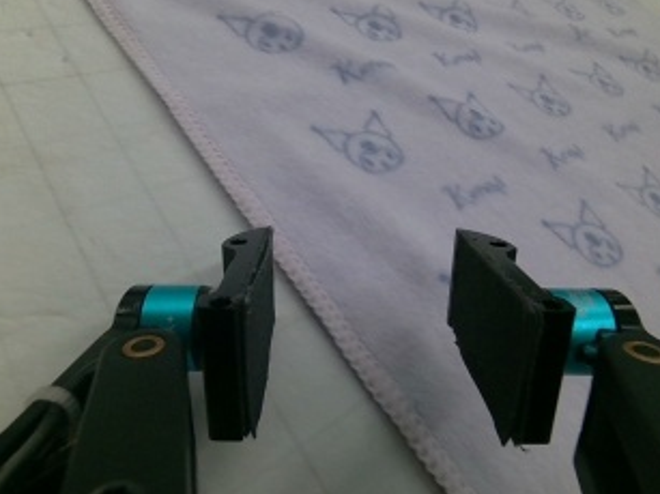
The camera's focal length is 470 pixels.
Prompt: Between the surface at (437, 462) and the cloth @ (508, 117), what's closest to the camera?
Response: The surface at (437, 462)

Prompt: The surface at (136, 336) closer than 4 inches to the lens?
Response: Yes

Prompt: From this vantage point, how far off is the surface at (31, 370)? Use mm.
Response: Roughly 87 millimeters

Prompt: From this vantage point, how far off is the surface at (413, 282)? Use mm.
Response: Roughly 129 millimeters

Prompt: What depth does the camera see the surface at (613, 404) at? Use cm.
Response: Roughly 6.4 centimeters

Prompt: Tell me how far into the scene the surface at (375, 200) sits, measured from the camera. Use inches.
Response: Roughly 5.6 inches

